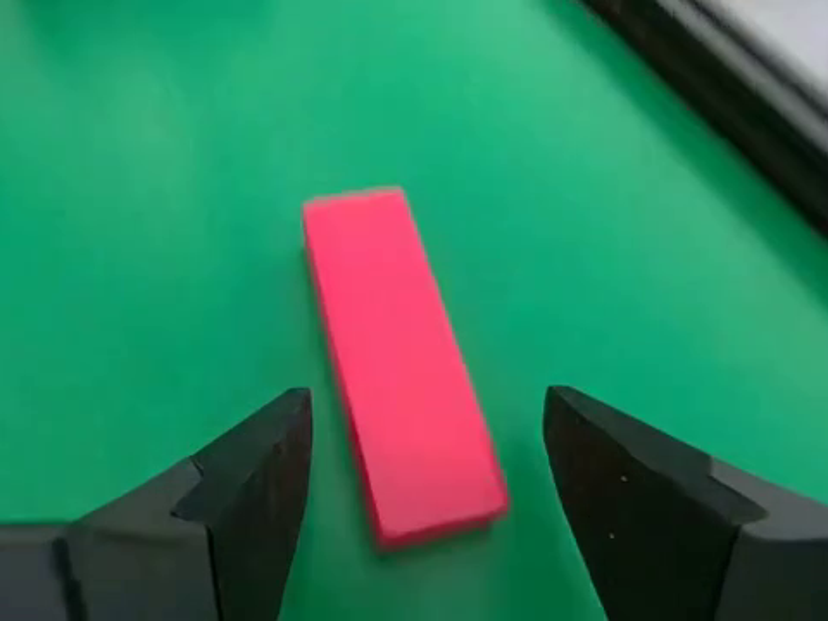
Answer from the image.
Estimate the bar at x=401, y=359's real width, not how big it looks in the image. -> 2.6 cm
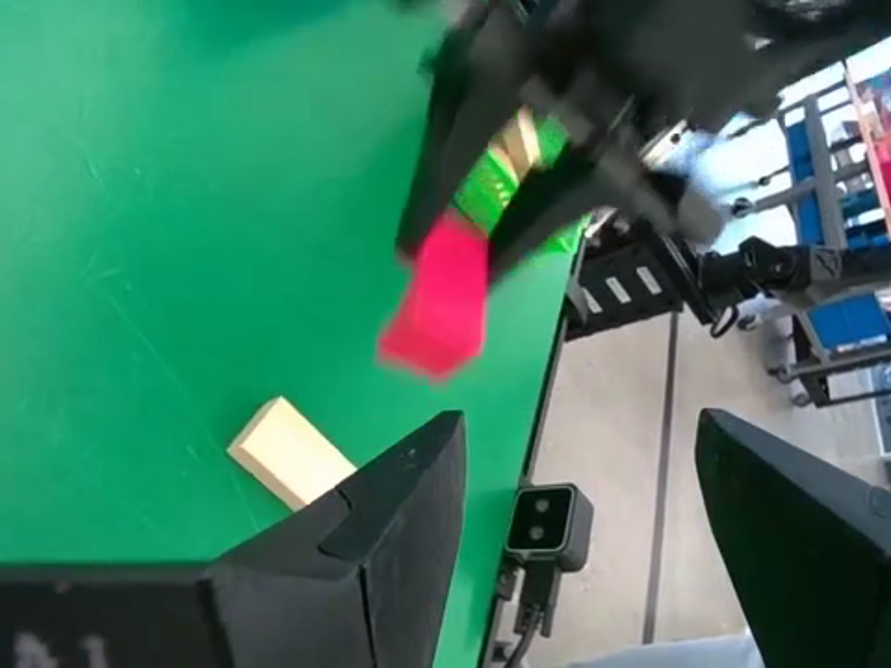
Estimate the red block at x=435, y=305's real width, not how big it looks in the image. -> 2.9 cm
